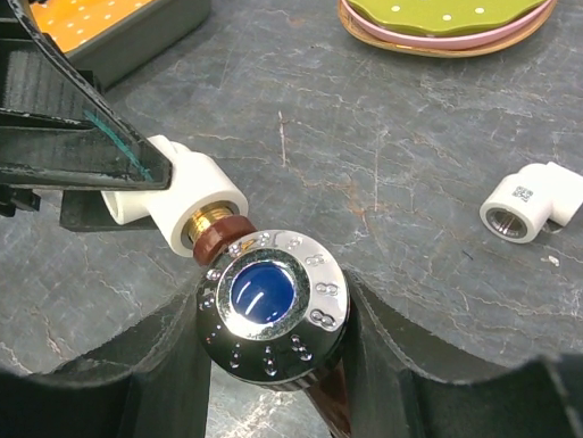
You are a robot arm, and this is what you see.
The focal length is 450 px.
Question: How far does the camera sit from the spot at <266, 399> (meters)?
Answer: 0.278 meters

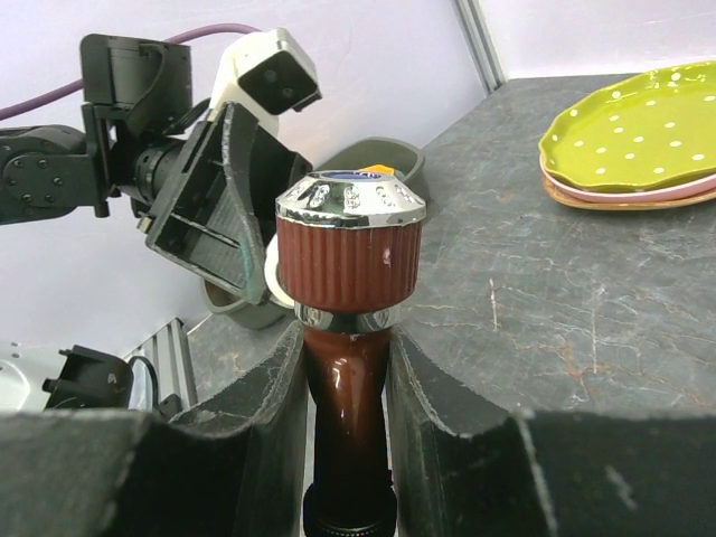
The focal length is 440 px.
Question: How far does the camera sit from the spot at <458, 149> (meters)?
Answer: 0.671 meters

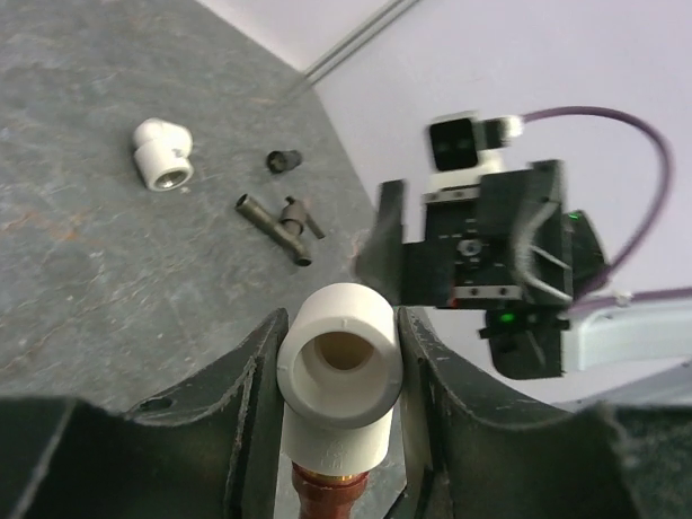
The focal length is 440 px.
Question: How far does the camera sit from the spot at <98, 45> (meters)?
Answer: 0.403 meters

